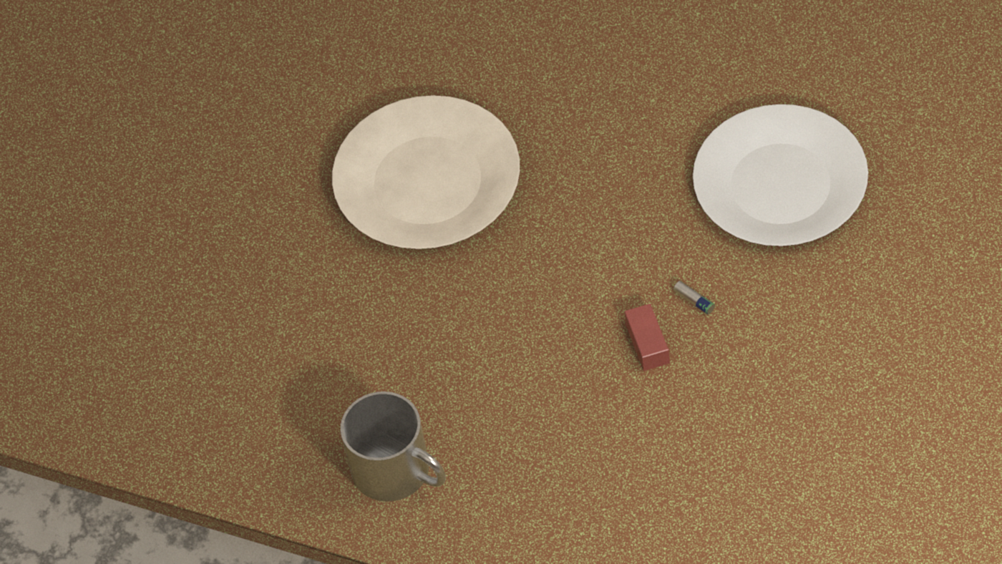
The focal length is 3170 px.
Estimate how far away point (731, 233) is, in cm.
358.2
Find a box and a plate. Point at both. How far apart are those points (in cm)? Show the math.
Box: pixel (647, 337), depth ≈ 350.7 cm
Plate: pixel (426, 172), depth ≈ 369.3 cm
Offset in the image plane ≈ 31.3 cm
Depth offset = 369.3 - 350.7 = 18.6 cm
Total distance = √(offset in the image plane² + depth offset²) = √(31.3² + 18.6²) = 36.4 cm
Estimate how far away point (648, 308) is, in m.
3.528
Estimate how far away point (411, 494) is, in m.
3.454
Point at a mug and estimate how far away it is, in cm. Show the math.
Pixel: (387, 447)
Opposite edges: (370, 394), (405, 497)
Apparent span = √((405 - 370)² + (497 - 394)²) = 109 px
Real span ≈ 11.9 cm
Depth = focal length × real span / apparent span = 3170 × 11.9 / 109 = 346.1 cm
